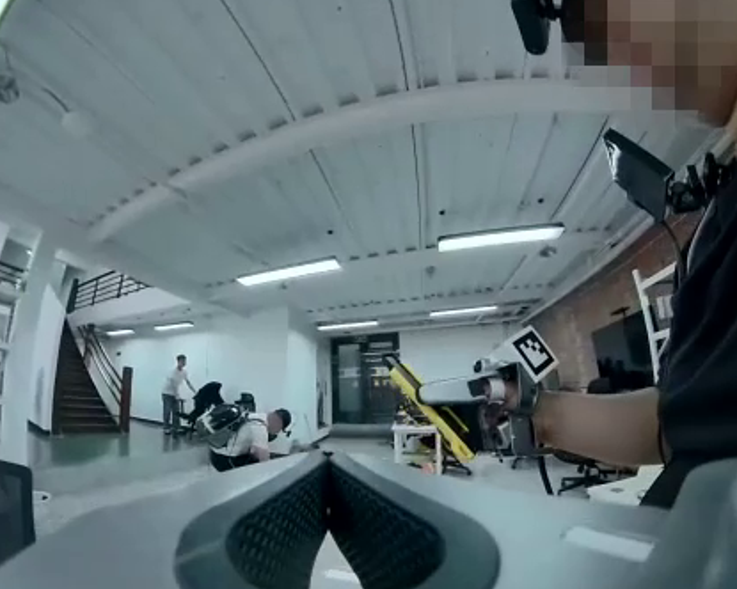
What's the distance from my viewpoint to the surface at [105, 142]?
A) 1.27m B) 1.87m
A)
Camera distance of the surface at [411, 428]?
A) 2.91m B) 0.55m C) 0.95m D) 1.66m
A)
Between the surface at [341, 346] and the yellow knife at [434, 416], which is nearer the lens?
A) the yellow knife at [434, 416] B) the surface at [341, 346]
A)
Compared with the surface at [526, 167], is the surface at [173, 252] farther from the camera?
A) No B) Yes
B)
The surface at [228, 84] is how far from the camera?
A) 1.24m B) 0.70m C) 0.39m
A)
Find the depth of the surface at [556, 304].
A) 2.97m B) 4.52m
B)
